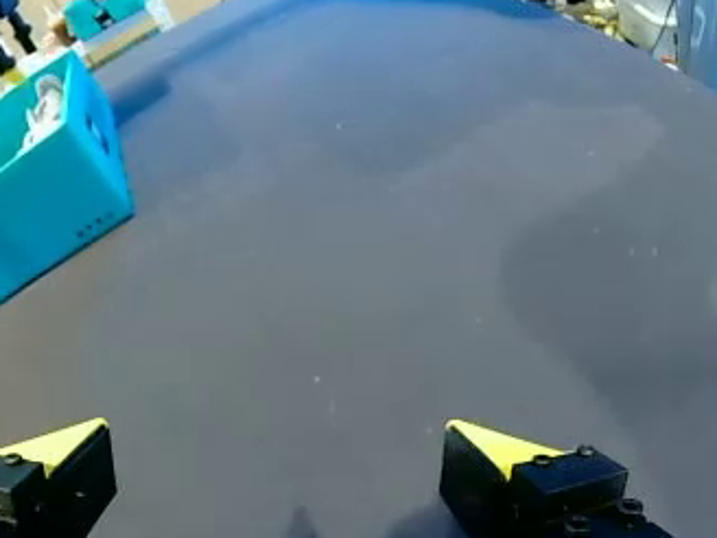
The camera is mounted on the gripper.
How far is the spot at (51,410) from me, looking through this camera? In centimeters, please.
33 centimeters
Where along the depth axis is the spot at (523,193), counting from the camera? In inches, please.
15 inches
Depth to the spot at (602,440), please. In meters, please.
0.24 meters
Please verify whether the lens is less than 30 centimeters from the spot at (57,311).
no
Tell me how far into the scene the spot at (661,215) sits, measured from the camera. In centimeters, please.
33 centimeters
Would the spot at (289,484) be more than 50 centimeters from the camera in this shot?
no
